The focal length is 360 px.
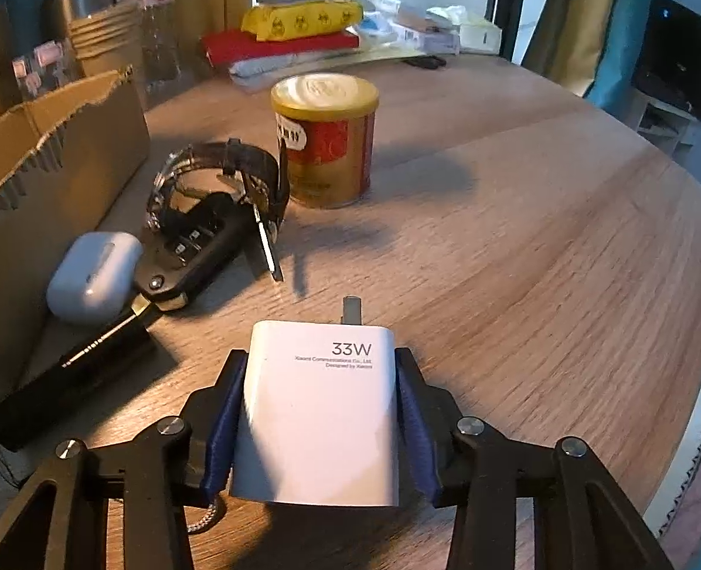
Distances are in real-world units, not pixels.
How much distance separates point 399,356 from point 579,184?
0.234 meters

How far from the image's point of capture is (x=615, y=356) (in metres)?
0.146

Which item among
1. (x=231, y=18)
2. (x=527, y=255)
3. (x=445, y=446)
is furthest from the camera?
(x=231, y=18)

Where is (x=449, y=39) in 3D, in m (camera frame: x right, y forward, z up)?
(0.151, 0.418, 0.347)

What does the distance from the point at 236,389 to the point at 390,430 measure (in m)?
0.045

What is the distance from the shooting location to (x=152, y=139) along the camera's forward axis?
248mm

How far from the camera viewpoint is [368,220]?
0.642ft

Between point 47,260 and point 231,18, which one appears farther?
point 231,18

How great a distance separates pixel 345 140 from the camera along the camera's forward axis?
6.67 inches

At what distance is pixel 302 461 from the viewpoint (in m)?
0.087

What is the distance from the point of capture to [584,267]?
0.183 metres

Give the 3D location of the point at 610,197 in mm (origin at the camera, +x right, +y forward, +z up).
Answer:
(215, 233, 66)

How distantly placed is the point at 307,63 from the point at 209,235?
12.01 inches

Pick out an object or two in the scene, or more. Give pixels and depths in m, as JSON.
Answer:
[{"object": "wristwatch", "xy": [228, 168], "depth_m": 0.142}, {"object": "white earbud case", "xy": [92, 277], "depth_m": 0.130}, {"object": "car key", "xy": [194, 254], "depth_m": 0.149}]

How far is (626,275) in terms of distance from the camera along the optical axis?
18.1 centimetres

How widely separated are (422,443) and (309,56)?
41.8 centimetres

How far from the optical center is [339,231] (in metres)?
0.189

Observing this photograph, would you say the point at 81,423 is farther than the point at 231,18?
No
